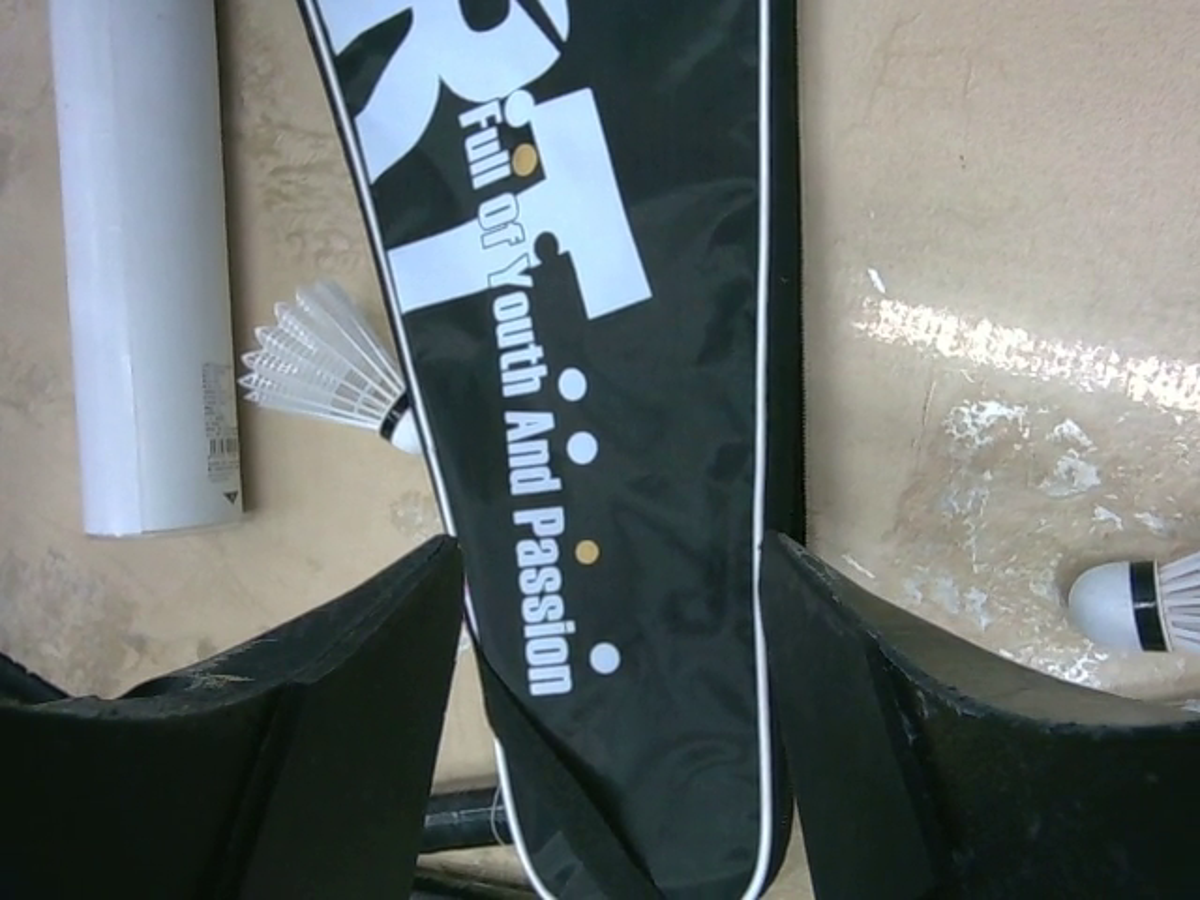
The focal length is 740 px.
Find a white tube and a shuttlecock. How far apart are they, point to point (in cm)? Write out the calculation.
White tube: at (135, 60), depth ≈ 31.1 cm
Shuttlecock: at (1127, 604), depth ≈ 20.6 cm
Gap in the image plane ≈ 40.8 cm
Depth gap = 31.1 − 20.6 = 10.5 cm
Straight-line distance = √(gap in the image plane² + depth gap²) = √(40.8² + 10.5²) = 42.1 cm
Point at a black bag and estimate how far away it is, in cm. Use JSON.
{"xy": [576, 177], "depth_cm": 27.0}
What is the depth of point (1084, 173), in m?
0.22
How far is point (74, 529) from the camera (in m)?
0.43
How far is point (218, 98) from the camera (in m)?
0.35
